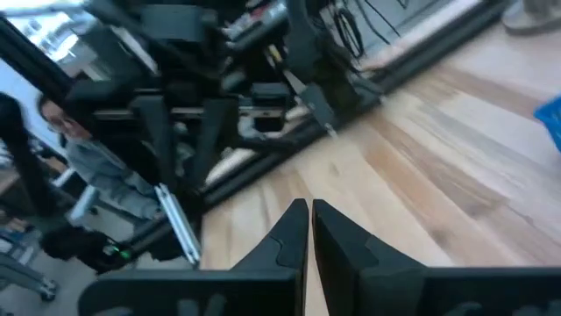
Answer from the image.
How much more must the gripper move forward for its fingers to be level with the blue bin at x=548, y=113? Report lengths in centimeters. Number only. 16.7
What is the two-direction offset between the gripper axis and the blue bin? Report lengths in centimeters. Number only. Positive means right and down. 23.9, -0.3
